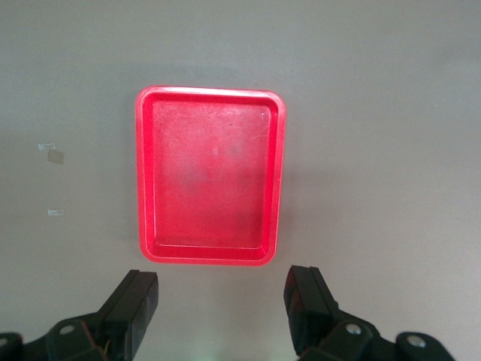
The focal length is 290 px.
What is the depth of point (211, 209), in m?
0.577
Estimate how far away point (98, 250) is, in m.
0.594
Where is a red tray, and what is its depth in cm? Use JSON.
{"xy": [211, 143], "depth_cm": 55.0}
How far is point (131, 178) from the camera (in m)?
0.563
